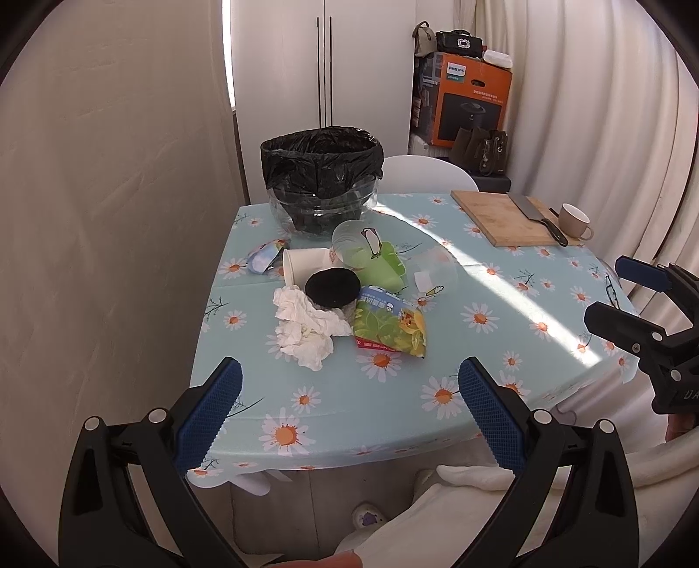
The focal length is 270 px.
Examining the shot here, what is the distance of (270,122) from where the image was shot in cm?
124.9

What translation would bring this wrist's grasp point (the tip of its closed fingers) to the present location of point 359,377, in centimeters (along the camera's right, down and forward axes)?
(1.4, 8.6, 20.6)

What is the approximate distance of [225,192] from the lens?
3.522ft

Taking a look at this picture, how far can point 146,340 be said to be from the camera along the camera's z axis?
46.9cm

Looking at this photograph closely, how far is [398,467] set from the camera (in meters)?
0.818

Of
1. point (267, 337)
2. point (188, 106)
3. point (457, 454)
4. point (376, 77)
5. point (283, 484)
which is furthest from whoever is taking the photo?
point (376, 77)

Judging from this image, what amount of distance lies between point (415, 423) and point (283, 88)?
5.013 ft

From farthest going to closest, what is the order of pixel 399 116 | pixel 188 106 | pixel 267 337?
pixel 399 116
pixel 188 106
pixel 267 337

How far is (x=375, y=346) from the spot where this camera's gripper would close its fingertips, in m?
0.237

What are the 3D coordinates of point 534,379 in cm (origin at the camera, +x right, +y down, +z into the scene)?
(27.8, 14.3, 31.6)

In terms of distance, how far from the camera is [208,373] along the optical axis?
32.8cm

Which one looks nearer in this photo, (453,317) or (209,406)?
(209,406)

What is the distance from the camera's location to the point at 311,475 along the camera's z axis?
0.794 meters

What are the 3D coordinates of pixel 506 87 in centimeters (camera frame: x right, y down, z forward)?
(82.6, -103.7, 94.8)

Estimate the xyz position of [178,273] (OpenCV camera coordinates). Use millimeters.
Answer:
(-488, -31, 664)

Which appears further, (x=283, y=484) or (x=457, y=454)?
(x=457, y=454)

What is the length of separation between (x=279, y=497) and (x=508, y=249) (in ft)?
3.492

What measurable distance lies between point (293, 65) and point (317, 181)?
1169mm

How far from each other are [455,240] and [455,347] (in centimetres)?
27.5

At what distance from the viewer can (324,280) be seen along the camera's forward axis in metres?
0.357

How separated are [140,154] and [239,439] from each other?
64.0 centimetres

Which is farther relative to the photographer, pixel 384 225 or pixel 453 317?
pixel 384 225

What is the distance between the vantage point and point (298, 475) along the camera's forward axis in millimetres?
790

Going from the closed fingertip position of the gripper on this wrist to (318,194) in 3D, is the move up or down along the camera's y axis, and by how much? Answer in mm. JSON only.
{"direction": "up", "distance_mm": 190}

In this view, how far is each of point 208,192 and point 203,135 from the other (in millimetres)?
228

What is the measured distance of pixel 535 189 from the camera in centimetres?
101.7

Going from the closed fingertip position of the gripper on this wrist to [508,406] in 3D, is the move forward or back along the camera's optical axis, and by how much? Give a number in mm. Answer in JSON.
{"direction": "back", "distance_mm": 59}
